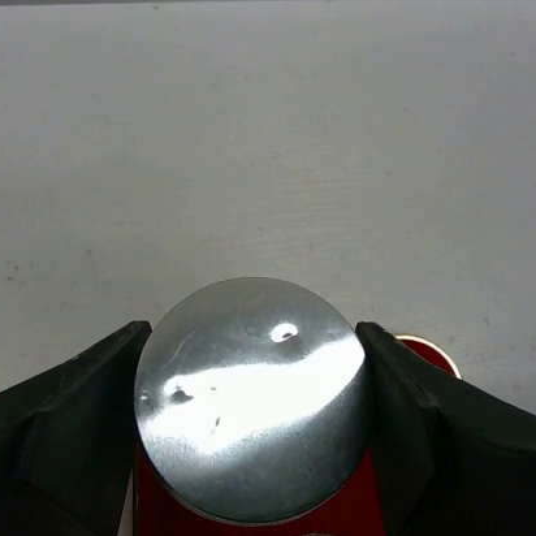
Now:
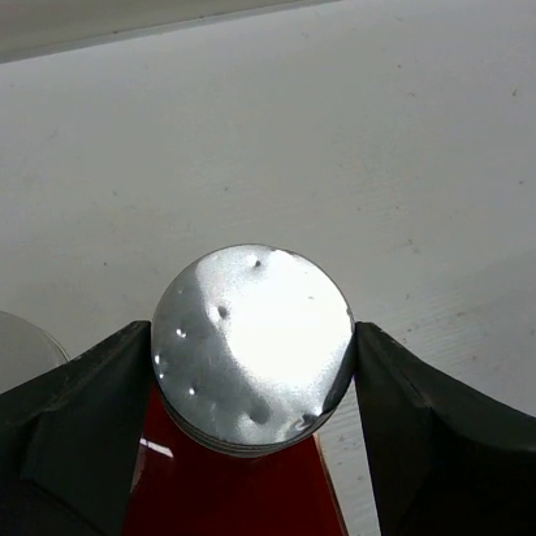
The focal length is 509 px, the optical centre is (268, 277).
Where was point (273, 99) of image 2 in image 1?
[442, 89]
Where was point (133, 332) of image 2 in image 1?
on the gripper
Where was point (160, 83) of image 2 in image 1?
[327, 52]
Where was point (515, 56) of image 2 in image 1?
out of view
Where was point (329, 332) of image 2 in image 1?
moved
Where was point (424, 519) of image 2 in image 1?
on the gripper
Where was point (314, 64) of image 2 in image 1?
[485, 60]
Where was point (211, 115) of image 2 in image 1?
[377, 94]
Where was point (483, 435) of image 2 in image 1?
on the gripper
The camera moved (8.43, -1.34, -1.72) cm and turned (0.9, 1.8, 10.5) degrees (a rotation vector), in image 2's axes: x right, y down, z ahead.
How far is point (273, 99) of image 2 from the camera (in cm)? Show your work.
Same point in image 1: (442, 89)
Lens distortion: small
Without the rotation = (442, 89) rotated by (-0.9, -1.8, -10.5) degrees = (388, 73)
Disparity in x = 388 - 273 = 115 px
Pixels from centre = 388 - 268 = 120 px
Depth = (focal length * move right - pixels from centre * move ahead) / disparity = (509 * 8.43 - 120 * (-1.72)) / 115 = (4290.87 - (-206.4)) / 115 = 4497.27 / 115 = 39.1 cm
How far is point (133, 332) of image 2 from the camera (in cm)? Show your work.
Same point in image 1: it moves with the camera, so can't triangulate
Depth ~ 13.5 cm
